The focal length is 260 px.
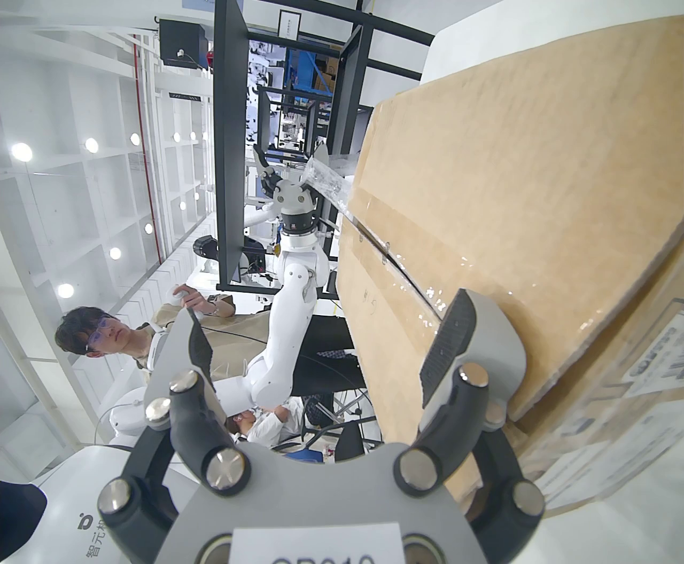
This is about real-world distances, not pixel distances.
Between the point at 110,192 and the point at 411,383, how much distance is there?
17.999 feet

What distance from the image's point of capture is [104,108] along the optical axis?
141.05 inches

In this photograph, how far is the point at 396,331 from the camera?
18.0cm

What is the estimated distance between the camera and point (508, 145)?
0.10 m

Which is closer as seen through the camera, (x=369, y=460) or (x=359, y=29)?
(x=369, y=460)

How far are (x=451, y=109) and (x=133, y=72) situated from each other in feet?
19.56

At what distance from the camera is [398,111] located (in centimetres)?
20.4

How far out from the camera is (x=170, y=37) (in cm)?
273.9

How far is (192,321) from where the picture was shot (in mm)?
101

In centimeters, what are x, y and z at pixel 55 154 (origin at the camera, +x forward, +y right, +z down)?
(301.8, -353.5, -169.8)

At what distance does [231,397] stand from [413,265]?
572 mm

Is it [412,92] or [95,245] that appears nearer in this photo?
[412,92]

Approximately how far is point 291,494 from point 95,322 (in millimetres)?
1298

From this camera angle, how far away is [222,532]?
0.05m

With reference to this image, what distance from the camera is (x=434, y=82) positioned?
155 mm

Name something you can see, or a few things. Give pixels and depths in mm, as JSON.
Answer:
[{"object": "box", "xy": [507, 188], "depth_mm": 95}]

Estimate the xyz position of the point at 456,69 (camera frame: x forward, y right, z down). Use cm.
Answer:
(39.7, 20.6, -35.8)

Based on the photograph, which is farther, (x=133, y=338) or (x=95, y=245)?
(x=95, y=245)
